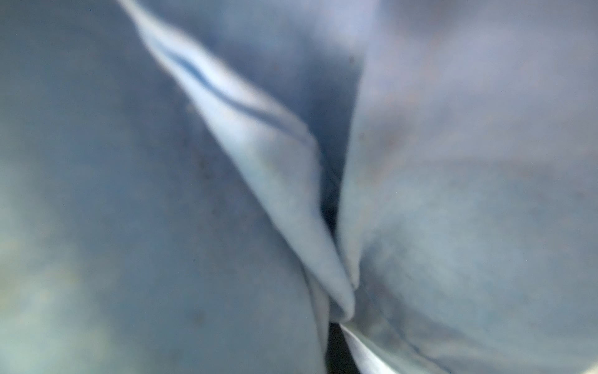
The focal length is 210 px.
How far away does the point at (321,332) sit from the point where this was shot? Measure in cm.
7.1
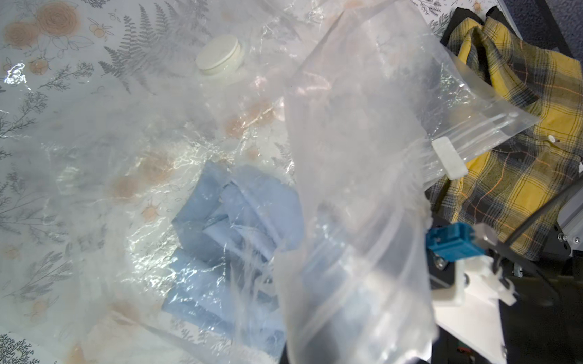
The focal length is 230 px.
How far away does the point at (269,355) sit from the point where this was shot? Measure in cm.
29.5
